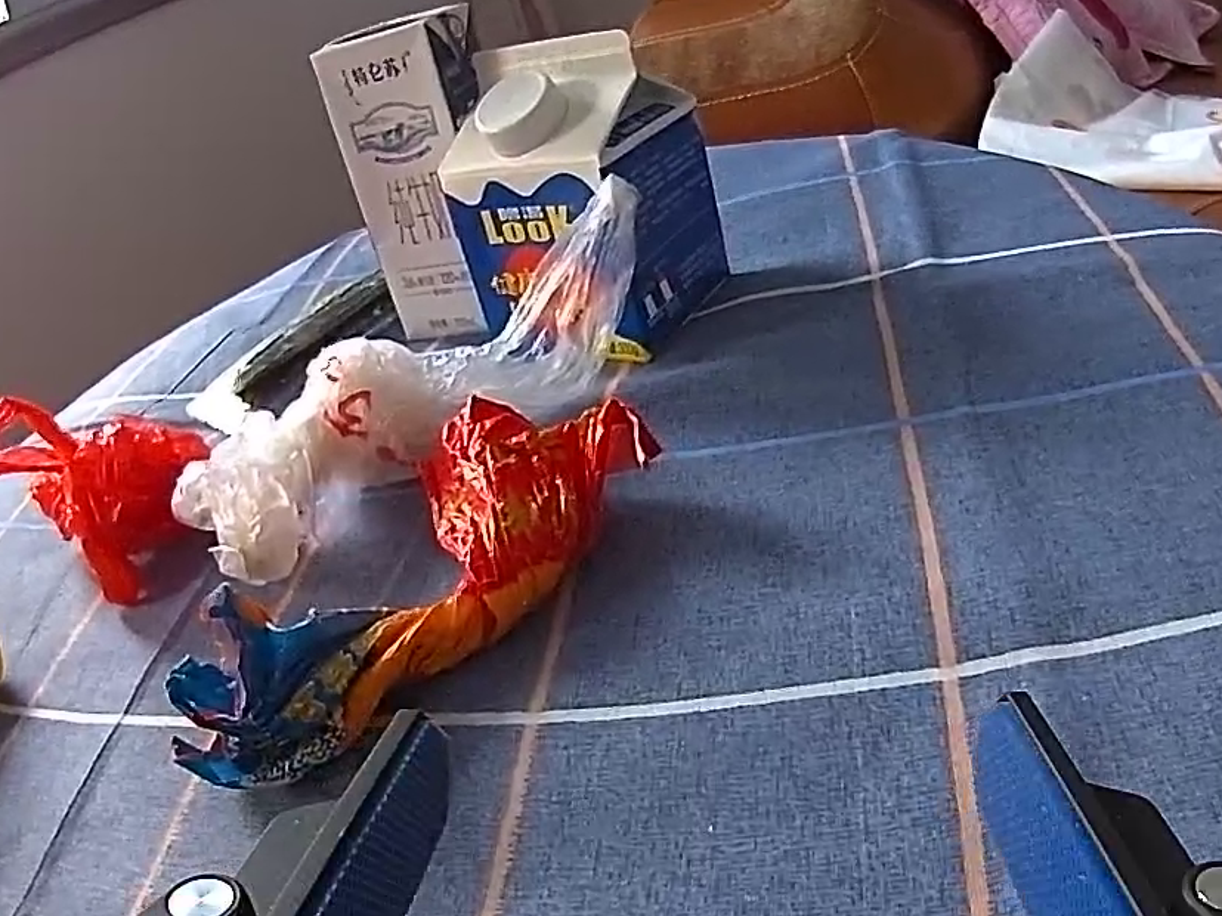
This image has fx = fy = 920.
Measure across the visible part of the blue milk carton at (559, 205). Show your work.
Real size ≈ 9.6 cm
Endpoints: (455, 226), (710, 176)
Apparent size = √((710 − 455)² + (226 − 176)²) = 260 px
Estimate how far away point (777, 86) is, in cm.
102.6
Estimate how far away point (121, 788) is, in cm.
19.6
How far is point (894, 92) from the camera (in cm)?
103.8
